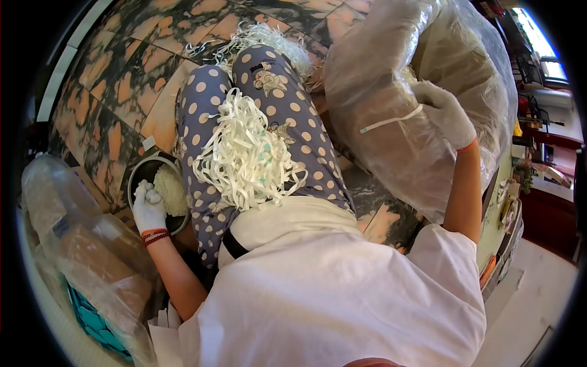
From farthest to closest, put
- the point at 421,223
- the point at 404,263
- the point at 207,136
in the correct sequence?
1. the point at 421,223
2. the point at 207,136
3. the point at 404,263

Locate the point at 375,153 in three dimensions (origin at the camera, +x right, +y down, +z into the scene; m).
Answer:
(0.165, -0.091, 0.400)

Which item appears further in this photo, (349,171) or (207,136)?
(349,171)

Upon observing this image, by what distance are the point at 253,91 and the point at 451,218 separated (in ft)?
1.47

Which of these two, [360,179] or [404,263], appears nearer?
[404,263]

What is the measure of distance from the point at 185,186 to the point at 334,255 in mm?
322

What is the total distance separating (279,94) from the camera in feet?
0.96

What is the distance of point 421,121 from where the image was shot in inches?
9.80

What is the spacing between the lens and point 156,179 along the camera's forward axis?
53.1cm

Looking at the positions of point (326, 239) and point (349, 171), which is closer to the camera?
point (326, 239)

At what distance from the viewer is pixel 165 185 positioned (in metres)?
0.54

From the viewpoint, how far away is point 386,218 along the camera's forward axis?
93.8cm

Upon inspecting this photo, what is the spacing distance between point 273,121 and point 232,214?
18.9 centimetres

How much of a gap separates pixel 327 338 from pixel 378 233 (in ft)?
2.88

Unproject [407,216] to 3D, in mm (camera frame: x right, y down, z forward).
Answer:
(612, 138, 973)

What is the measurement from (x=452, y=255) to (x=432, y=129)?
0.21 meters

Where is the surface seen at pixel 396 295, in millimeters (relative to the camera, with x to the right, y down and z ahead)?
(117, 128, 188)

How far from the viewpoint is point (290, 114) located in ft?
1.02

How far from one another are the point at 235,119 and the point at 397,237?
1041 mm

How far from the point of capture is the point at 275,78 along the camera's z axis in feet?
0.93

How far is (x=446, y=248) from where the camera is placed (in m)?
0.22

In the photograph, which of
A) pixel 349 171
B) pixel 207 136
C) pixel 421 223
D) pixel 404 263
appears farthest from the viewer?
pixel 421 223

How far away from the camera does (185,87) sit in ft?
0.84
